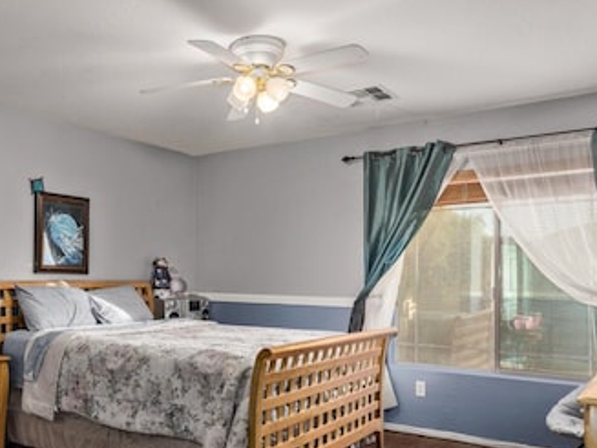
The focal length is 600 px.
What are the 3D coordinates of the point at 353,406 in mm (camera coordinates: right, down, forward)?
(323, 1117, 3674)

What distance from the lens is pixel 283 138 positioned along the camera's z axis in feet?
17.2

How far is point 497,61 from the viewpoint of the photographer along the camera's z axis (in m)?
3.63

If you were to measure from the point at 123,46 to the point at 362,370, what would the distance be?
91.7 inches

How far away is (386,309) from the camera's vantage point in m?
4.75

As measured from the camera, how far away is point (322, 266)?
16.8 ft

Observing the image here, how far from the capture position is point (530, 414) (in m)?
4.24

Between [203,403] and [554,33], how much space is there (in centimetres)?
248

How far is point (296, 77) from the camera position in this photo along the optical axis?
3446mm

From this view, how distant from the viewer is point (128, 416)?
2953 millimetres

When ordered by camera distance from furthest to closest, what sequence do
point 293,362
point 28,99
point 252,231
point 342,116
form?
point 252,231 → point 342,116 → point 28,99 → point 293,362

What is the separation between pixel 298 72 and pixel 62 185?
2.21m

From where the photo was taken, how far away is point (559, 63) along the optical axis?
3698mm

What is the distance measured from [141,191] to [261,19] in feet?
8.99

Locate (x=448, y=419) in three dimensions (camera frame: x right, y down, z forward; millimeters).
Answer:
(1069, 1435, 4511)

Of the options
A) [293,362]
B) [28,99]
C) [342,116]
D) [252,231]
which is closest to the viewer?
[293,362]

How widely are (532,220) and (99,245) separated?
10.5ft

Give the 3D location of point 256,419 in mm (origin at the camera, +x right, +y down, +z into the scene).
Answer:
(-190, 878, 2630)

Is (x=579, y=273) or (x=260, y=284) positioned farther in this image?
(x=260, y=284)

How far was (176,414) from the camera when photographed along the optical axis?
9.32 feet

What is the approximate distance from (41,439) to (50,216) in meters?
1.73

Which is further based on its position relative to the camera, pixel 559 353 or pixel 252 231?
pixel 252 231

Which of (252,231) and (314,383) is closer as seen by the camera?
(314,383)
